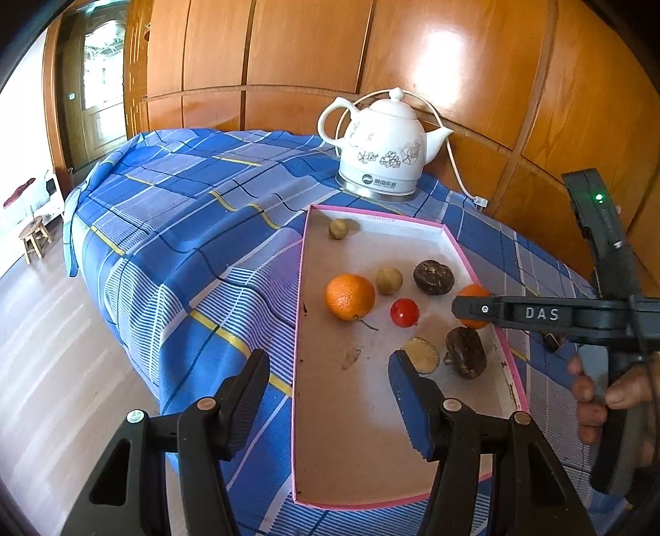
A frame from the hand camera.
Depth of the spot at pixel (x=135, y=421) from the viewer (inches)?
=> Approximately 2.2in.
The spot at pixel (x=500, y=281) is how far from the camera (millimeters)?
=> It's about 308mm away.
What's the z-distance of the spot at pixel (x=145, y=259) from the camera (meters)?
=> 0.230m.
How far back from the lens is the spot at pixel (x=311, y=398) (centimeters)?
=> About 16.9cm from the camera.
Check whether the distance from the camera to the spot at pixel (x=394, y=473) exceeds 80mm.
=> Yep.
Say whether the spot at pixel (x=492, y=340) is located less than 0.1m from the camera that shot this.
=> Nope.
